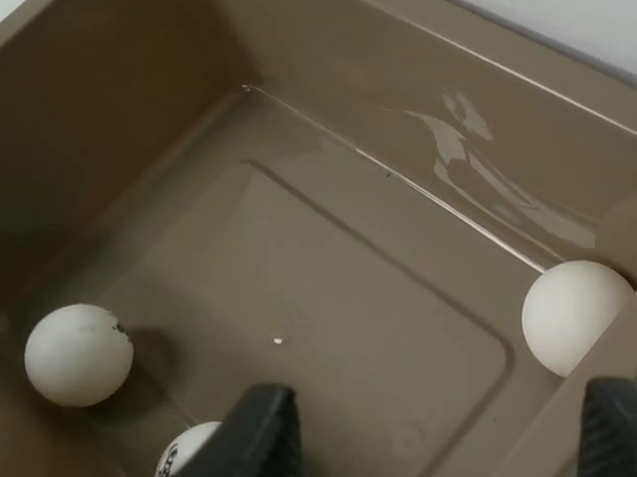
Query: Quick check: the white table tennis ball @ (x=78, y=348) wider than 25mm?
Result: yes
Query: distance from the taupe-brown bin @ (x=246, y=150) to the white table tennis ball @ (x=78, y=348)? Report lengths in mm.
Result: 124mm
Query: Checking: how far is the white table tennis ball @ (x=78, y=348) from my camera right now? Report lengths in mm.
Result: 357mm
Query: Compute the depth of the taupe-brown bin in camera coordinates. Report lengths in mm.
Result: 439mm
